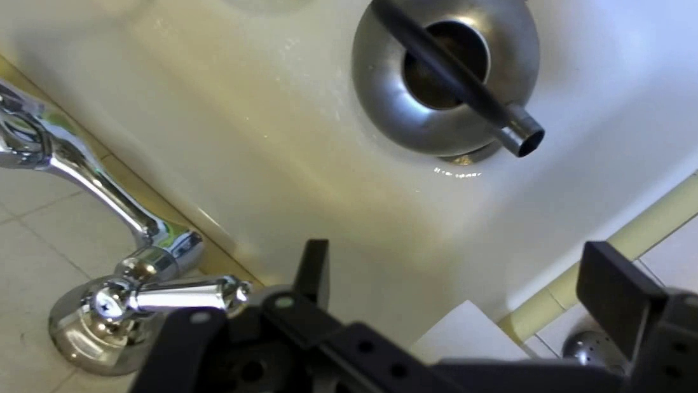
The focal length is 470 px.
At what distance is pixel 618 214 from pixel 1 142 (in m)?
0.456

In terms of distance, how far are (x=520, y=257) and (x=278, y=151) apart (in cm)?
30.8

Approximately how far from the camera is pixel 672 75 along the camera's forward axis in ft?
1.514

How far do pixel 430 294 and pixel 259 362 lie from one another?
0.470 m

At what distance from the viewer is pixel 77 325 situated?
0.985ft

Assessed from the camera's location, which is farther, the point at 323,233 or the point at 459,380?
the point at 323,233

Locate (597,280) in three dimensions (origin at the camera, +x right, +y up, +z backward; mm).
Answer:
(78, -26, -144)

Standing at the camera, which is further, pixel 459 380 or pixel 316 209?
pixel 316 209

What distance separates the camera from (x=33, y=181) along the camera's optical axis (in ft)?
1.250

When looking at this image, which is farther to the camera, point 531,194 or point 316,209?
point 316,209

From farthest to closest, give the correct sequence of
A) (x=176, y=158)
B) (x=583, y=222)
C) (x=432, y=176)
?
(x=432, y=176) → (x=176, y=158) → (x=583, y=222)

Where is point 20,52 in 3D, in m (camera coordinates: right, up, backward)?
(-0.298, 0.130, -0.437)

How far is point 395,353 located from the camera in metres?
0.088

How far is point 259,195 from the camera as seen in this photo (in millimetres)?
525

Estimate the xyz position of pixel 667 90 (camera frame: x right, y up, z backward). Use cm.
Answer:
(31.7, 10.5, -45.7)

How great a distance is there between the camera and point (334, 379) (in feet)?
0.296

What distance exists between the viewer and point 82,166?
0.285 m

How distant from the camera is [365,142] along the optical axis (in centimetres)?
56.1

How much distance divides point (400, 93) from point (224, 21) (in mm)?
250

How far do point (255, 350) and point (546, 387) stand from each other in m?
0.065

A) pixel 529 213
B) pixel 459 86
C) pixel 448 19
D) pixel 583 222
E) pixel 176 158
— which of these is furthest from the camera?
pixel 529 213

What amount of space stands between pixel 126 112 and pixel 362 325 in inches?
17.52

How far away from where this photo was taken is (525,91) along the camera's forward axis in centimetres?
44.4
